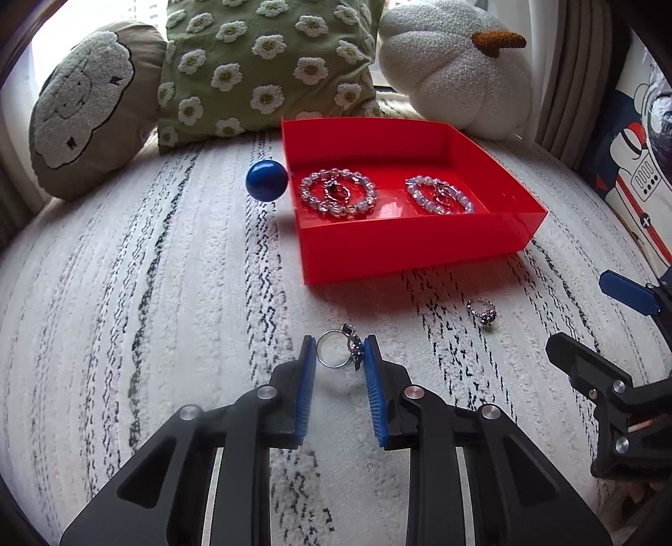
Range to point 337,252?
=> Somewhere near 14.3 cm.
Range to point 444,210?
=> Somewhere near 21.0 cm.
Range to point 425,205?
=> Somewhere near 21.5 cm.
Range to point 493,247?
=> Somewhere near 17.4 cm.
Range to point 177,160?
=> Somewhere near 29.7 cm.
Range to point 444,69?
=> Somewhere near 28.8 cm.
